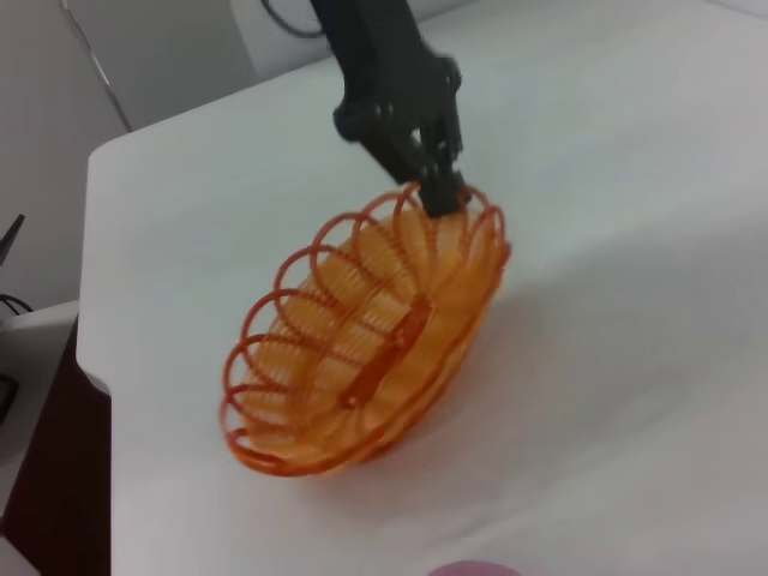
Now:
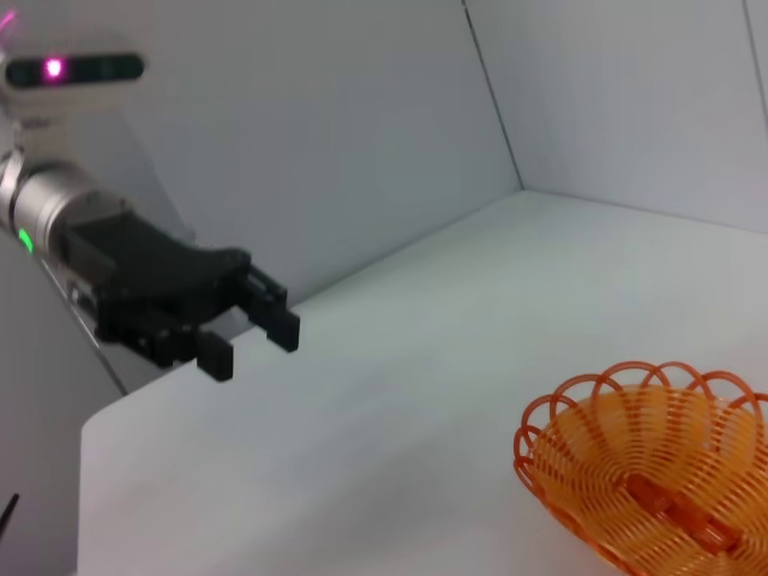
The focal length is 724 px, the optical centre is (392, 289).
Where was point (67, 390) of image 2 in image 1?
[75, 125]
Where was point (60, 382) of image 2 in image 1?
[68, 115]
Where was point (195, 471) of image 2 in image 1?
[204, 207]
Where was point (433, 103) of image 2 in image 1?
out of view
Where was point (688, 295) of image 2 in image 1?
[739, 90]
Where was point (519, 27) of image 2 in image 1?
out of view
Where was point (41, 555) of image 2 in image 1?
[47, 282]
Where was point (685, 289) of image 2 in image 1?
[738, 84]
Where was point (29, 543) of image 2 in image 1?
[35, 269]
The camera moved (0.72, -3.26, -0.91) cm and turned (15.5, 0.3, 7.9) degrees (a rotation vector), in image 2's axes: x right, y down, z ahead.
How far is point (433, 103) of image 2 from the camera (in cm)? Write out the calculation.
Match in image 1: out of view, so can't triangulate
Depth ≈ 85.3 cm
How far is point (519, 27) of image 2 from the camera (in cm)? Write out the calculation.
Match in image 1: out of view, so can't triangulate
Depth ≈ 76.3 cm
